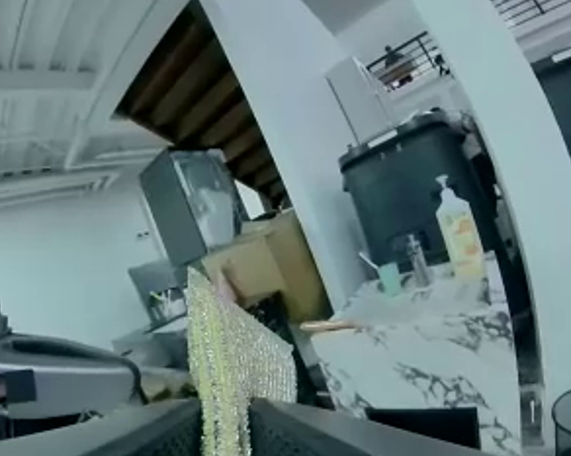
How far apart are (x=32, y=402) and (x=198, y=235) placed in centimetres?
198.5

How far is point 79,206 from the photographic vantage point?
314.0 cm

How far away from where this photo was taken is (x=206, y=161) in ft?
7.518

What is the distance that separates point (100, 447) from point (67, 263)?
3.726 meters

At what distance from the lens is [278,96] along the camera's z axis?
160.0 cm

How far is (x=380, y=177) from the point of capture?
52.95 inches

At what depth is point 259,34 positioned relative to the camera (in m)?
1.746

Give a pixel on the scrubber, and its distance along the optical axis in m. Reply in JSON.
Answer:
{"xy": [235, 339], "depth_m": 0.107}

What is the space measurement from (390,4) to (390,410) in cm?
649.7

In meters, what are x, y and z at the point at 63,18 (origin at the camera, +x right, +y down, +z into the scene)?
(-1.387, -1.435, 1.409)

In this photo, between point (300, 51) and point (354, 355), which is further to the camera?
point (300, 51)

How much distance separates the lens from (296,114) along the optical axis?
5.552 feet

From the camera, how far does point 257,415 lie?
89 mm

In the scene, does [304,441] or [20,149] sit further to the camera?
[20,149]

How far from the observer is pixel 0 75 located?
4.590 feet

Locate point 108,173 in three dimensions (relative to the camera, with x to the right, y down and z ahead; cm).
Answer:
(-209.4, -69.5, 314.0)

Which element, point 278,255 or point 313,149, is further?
point 313,149

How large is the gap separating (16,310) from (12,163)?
63.81 inches
